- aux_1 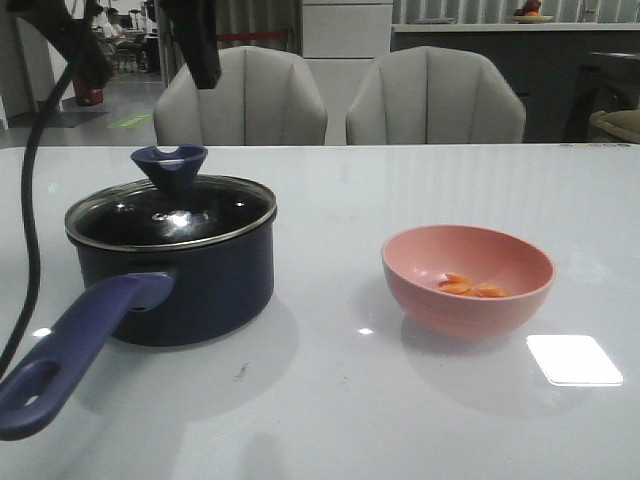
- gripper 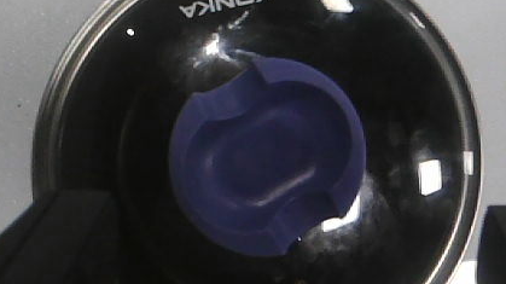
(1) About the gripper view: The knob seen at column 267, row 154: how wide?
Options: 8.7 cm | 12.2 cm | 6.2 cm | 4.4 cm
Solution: 6.2 cm
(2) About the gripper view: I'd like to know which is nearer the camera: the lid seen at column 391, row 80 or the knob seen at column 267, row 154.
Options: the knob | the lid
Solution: the knob
